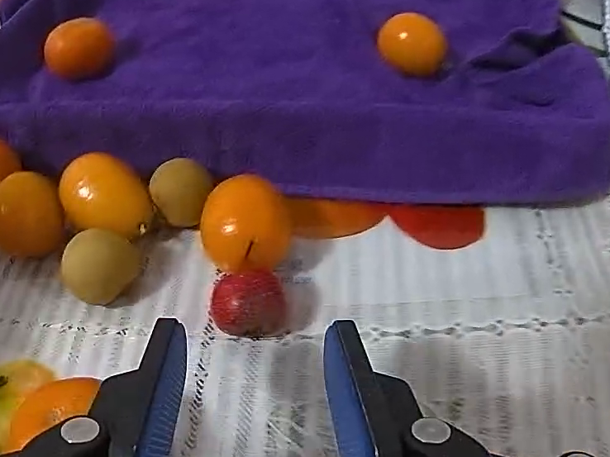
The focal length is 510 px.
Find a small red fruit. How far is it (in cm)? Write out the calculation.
Pixel: (247, 302)
Edges: (209, 303), (287, 303)
Size in pixels = 287 - 209 = 78 px
Physical size ~ 2.4 cm
Distance = focal length * physical size / size in pixels = 510 * 2.4 / 78 = 15.7 cm
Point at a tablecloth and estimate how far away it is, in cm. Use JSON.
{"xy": [535, 304], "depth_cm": 15.2}
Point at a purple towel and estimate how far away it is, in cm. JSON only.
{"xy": [287, 56], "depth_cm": 26.7}
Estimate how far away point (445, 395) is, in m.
0.138
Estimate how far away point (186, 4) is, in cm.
33.5
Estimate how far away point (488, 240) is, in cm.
17.4
